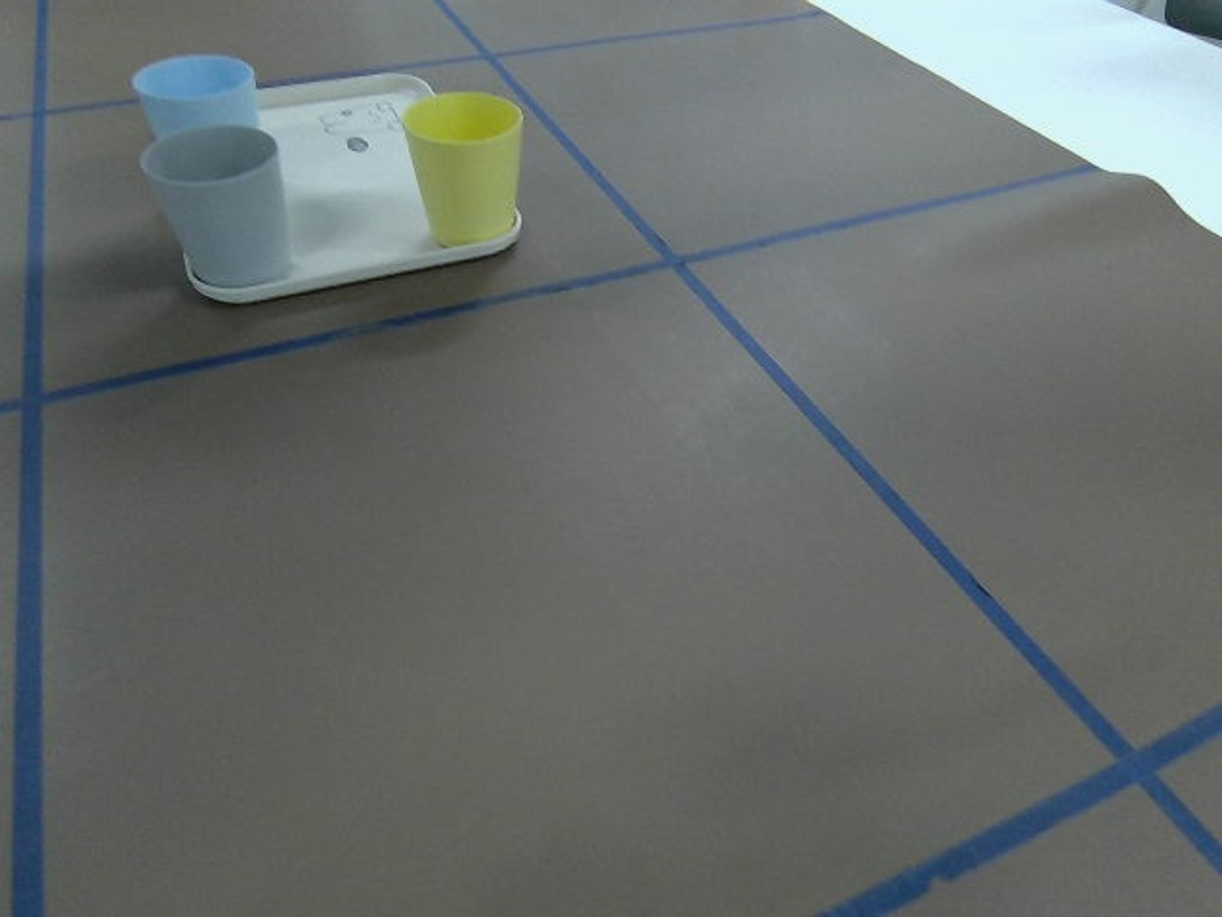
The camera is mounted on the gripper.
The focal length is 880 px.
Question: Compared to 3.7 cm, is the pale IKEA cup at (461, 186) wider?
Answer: yes

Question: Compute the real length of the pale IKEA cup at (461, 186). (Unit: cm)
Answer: 9.9 cm

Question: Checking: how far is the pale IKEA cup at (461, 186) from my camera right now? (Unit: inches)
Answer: 22.1 in

